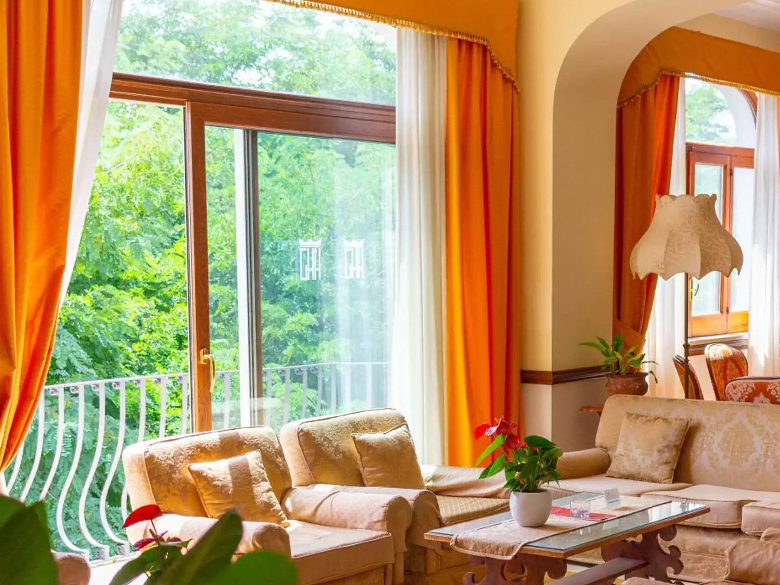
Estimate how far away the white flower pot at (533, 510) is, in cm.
467.2
